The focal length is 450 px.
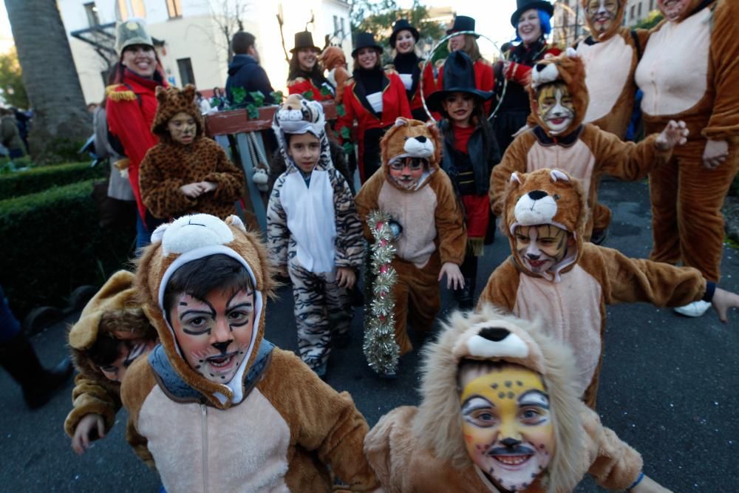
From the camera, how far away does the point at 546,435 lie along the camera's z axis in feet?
3.86

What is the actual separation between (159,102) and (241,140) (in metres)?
1.14

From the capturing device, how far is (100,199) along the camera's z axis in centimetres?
341

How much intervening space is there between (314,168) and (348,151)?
1.65 metres

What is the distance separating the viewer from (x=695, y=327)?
304 centimetres

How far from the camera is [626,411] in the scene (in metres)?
2.40

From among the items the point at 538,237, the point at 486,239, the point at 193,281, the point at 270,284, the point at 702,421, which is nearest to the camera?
the point at 193,281

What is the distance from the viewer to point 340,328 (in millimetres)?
3246

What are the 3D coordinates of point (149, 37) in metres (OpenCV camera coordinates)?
(-1.55, -1.47, 3.18)

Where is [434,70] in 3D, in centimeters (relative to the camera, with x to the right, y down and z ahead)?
(59, -159, 408)

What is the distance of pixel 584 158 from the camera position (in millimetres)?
2586

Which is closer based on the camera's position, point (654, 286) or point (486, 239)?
point (654, 286)

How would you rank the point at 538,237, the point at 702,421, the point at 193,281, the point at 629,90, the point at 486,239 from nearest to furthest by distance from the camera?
the point at 193,281, the point at 538,237, the point at 702,421, the point at 629,90, the point at 486,239

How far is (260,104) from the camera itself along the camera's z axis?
382cm

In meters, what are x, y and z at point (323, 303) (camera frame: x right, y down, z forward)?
(-0.29, 0.36, 2.84)

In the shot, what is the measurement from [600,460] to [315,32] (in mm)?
29665

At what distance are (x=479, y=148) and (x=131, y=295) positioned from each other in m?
2.29

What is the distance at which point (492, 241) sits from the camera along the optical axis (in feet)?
15.8

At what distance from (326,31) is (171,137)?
30.0 metres

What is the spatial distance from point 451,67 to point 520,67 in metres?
0.88

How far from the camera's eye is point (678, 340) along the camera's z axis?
294 cm

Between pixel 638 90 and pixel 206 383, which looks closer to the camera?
pixel 206 383

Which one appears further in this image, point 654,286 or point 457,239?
point 457,239
